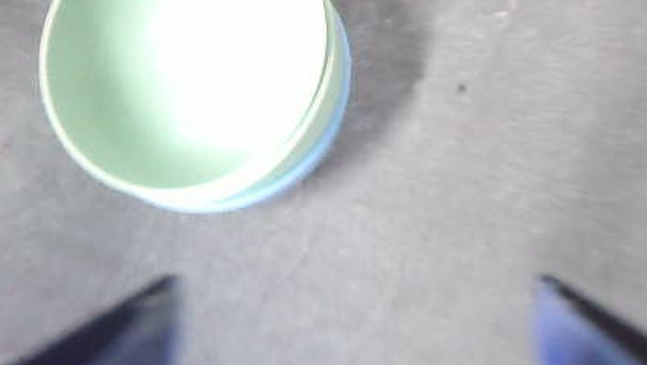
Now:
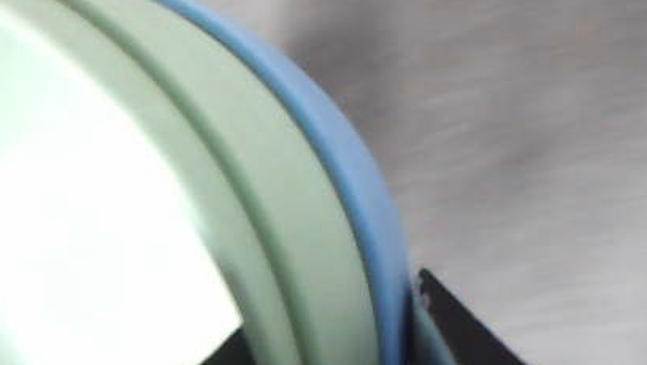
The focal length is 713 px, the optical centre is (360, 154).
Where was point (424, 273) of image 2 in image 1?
on the gripper
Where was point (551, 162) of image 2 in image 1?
[558, 42]
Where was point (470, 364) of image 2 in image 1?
on the gripper
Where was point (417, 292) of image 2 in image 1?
on the gripper
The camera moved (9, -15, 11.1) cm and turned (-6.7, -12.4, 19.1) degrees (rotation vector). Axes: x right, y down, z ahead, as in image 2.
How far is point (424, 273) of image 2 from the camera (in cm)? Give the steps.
Match in image 1: it moves with the camera, so can't triangulate
Depth by eye ≈ 13.3 cm
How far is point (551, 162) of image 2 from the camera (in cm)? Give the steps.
Match in image 1: (558, 42)
Lens distortion: small
With the camera's turn undone = (558, 42) rotated by (6.7, 12.4, -19.1) degrees = (674, -151)
Disparity in y = -151 - 162 = -313 px
Pixels from centre = -151 - 154 = -305 px
Depth = (focal length * move down - pixels from centre * move ahead) / disparity = (713 * (-15) - (-305) * 11.1) / (-313) = (-10695 - (-3385.5)) / (-313) = -7309.5 / (-313) = 23.4 cm
